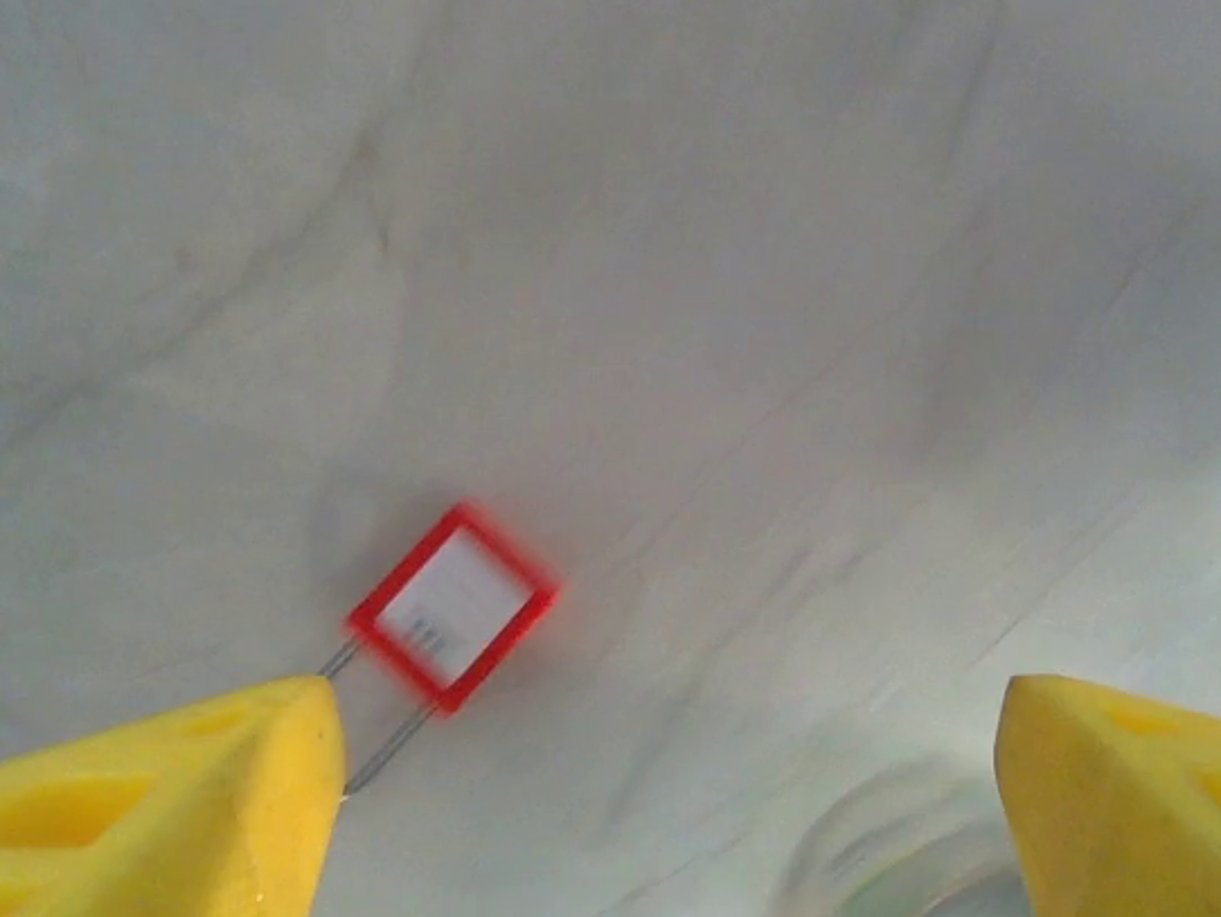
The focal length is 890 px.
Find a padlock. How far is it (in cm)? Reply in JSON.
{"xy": [453, 604], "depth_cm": 23.6}
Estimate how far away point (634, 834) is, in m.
0.253
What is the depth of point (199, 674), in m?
0.245
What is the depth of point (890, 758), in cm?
26.5
